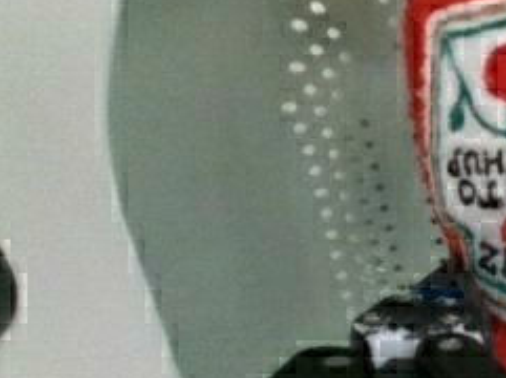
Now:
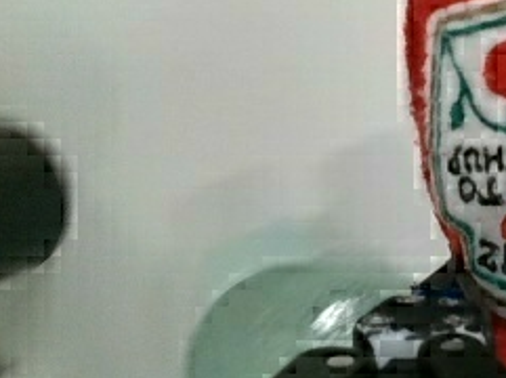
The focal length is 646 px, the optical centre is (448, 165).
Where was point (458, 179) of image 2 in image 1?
moved
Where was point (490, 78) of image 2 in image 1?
moved
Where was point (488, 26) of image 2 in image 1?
moved
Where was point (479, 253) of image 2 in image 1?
moved
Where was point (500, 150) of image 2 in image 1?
moved
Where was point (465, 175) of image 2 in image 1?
moved
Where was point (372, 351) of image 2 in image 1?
on the gripper
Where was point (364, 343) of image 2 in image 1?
on the gripper
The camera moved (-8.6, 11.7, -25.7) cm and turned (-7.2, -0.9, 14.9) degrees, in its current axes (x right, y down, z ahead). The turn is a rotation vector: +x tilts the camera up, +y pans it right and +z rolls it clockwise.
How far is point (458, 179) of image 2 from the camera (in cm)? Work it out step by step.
Match in image 1: it moved, so can't triangulate
Depth by eye ≈ 13.9 cm
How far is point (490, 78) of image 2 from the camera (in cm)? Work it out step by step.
Match in image 1: it moved, so can't triangulate
Depth by eye ≈ 13.2 cm
